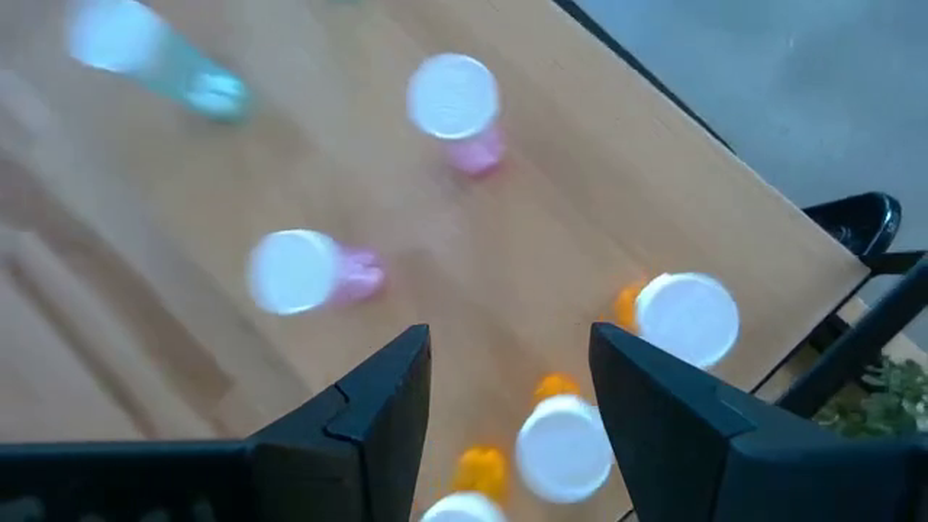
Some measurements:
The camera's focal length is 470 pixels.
I need to know whether the orange bottles at (686,316) is less than 10 centimeters from the hand's fingertips.
(A) Yes (B) No
Answer: (A)
